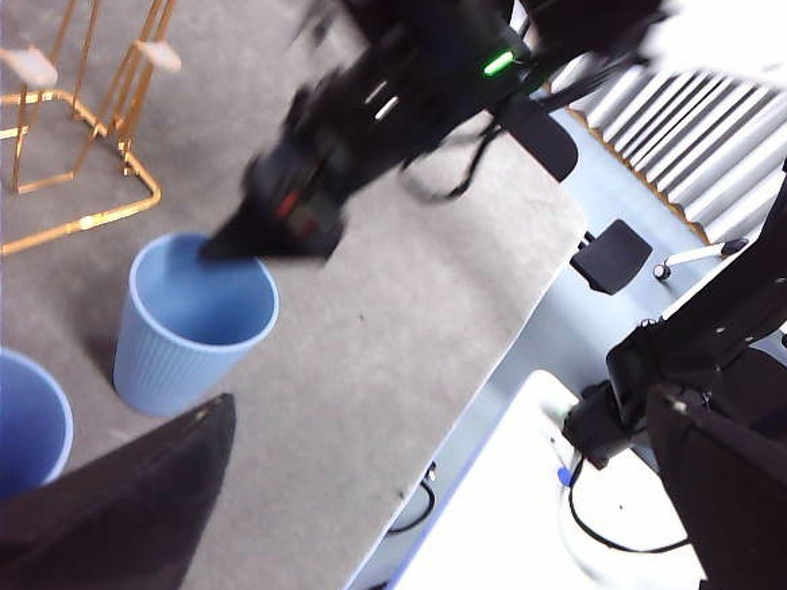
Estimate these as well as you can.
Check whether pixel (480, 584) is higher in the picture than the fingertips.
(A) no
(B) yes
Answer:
A
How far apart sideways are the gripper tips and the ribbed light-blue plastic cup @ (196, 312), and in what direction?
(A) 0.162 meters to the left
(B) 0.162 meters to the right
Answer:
A
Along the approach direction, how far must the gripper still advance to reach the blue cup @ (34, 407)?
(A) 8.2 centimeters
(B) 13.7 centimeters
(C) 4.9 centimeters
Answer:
B
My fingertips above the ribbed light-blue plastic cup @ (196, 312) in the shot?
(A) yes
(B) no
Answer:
B
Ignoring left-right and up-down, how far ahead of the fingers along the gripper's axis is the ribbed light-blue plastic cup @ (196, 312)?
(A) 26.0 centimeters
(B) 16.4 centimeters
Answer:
A
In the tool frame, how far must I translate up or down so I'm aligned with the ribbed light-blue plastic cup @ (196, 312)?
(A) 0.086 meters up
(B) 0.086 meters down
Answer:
B
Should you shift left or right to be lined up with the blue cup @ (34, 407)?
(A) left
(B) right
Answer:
A
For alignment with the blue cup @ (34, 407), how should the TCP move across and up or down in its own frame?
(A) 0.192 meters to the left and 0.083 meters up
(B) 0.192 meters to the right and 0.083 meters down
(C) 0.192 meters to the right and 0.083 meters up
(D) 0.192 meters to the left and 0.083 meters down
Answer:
D
